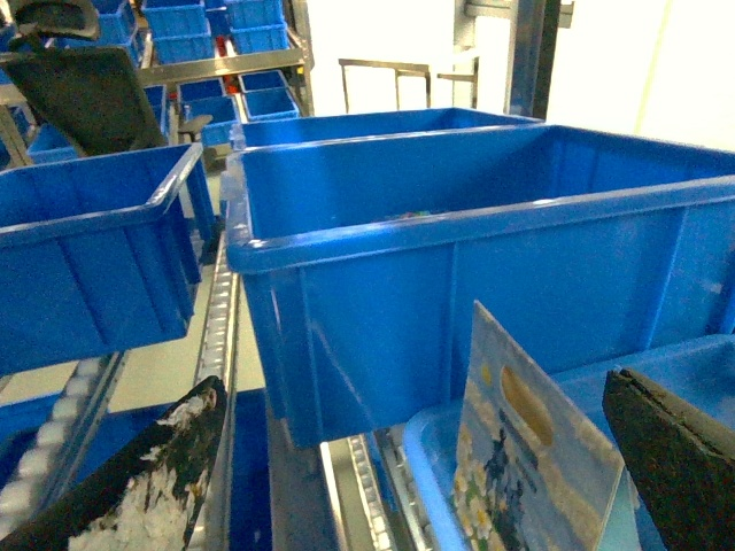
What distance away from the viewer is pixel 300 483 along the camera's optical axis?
1.074 feet

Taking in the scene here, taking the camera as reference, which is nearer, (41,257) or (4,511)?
(4,511)

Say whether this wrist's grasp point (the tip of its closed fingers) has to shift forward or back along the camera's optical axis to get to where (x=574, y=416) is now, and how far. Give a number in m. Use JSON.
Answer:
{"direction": "forward", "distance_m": 0.078}

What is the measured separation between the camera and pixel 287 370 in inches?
12.27

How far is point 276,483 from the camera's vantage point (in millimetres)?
329

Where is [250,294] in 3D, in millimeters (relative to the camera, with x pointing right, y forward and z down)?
(-77, 281, 5)

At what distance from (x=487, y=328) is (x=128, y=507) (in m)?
0.203

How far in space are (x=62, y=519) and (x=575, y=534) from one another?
18.7 cm

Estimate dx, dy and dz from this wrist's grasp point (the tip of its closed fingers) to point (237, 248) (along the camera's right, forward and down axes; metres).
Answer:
(-0.090, 0.166, -0.045)

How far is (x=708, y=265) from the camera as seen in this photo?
39.4cm

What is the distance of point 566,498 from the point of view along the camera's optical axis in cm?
19.0

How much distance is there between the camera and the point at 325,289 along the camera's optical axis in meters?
0.291

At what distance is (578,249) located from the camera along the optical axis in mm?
341

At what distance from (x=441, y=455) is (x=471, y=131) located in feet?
1.571

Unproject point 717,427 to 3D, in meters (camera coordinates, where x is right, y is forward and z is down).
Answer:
(0.057, 0.078, 0.024)

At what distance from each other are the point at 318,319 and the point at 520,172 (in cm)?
51.1

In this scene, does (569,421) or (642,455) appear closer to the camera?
(642,455)

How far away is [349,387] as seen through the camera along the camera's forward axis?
0.334 meters

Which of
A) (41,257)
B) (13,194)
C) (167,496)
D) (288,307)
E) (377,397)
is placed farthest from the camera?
(13,194)

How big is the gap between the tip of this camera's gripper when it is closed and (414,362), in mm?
242

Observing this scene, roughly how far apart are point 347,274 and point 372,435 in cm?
15.0

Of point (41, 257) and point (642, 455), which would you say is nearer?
point (642, 455)

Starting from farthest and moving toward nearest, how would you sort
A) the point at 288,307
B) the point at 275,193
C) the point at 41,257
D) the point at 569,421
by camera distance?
the point at 275,193, the point at 41,257, the point at 288,307, the point at 569,421

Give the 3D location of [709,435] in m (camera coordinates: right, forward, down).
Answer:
(0.054, 0.075, 0.025)

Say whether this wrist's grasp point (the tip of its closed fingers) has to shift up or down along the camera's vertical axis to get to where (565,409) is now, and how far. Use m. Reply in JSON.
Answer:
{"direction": "down", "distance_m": 0.026}

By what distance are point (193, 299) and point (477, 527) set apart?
471 mm

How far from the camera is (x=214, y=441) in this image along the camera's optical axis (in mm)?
95
